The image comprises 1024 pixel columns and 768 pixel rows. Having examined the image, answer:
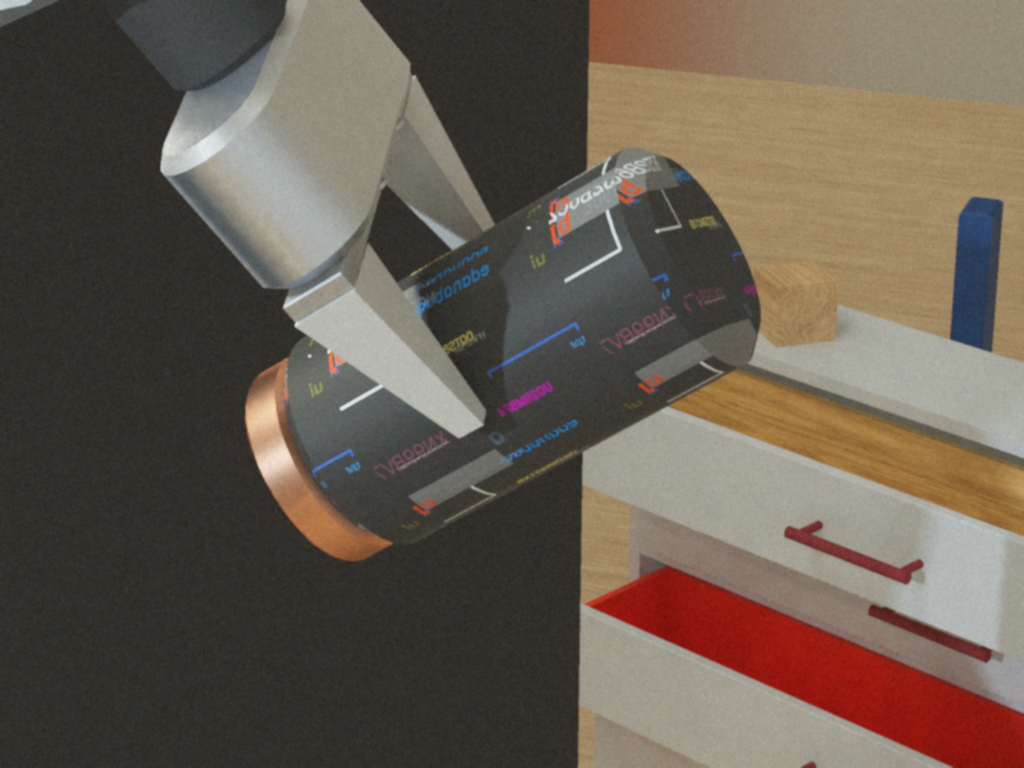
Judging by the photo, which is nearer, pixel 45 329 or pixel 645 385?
pixel 645 385

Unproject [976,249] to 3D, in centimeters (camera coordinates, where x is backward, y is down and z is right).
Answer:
(-281.6, -14.2, 49.1)

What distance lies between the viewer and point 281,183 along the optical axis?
0.694m

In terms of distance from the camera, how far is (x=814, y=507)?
225.8cm

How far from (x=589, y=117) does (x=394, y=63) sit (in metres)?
4.548

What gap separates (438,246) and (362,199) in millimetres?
578

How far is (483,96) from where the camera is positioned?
1318 mm

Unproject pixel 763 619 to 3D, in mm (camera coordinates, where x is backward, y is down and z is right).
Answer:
(-2569, 227, 243)

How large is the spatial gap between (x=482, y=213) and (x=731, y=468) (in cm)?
152.6

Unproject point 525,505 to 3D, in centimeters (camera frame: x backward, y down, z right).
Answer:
(-146.8, 6.7, 0.7)

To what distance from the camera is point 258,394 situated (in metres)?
0.793

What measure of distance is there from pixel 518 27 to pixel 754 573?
4.039 feet

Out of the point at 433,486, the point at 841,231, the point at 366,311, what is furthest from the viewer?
the point at 841,231

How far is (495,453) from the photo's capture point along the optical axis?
0.761 meters

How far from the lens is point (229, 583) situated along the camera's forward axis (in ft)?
3.652

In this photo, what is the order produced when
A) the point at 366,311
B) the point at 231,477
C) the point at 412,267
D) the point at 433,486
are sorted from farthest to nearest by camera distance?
the point at 412,267 → the point at 231,477 → the point at 433,486 → the point at 366,311

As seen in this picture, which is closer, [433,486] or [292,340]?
[433,486]

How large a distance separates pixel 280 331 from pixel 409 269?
142 mm

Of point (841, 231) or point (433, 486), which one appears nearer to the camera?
point (433, 486)

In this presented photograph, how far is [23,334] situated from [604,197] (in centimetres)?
27.2

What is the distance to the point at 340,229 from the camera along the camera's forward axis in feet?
2.307

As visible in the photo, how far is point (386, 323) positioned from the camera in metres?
0.712

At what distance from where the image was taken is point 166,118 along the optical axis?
3.287ft
